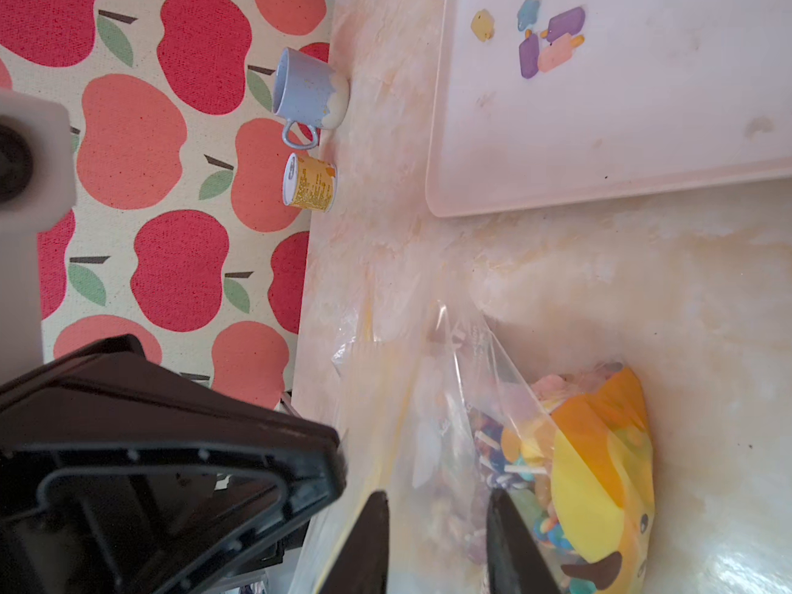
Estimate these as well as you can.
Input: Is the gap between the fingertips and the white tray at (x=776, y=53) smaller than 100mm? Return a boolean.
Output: false
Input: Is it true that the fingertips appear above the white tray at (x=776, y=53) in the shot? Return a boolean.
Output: false
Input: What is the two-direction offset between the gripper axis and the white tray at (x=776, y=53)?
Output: 146mm right, then 92mm up
